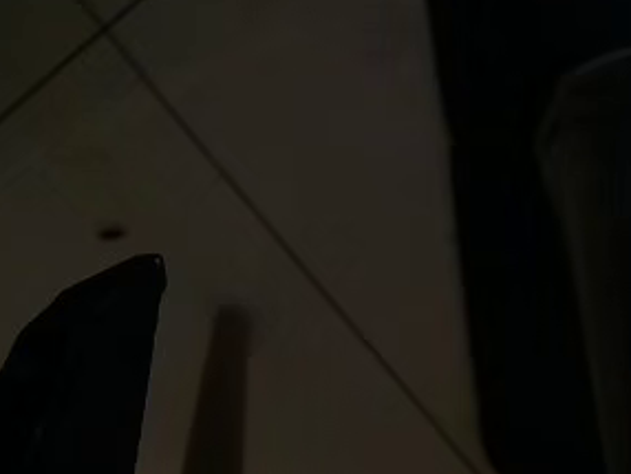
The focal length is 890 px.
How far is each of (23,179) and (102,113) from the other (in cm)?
8.0

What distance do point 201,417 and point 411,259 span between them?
0.633 ft

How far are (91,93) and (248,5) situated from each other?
0.424 ft

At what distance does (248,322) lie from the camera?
2.185 ft

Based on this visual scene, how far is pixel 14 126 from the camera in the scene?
2.091 feet

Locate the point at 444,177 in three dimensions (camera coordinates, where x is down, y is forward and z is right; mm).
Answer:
(-42, 619, 92)

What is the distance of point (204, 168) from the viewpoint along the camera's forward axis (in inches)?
24.96

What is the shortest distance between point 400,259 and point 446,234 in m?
0.038

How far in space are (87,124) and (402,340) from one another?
281 mm

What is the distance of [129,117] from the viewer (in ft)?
2.058

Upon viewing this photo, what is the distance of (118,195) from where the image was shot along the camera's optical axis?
0.647m

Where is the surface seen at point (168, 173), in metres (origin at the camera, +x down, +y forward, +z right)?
(-0.046, 0.638, -0.105)

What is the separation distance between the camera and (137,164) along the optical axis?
2.092 feet

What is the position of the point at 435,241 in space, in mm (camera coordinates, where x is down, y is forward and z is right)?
(3, 635, 88)

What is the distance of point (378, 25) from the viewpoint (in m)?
0.588

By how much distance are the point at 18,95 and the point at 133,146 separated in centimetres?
8.8

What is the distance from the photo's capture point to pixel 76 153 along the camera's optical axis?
2.099ft

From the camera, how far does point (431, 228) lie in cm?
63.2
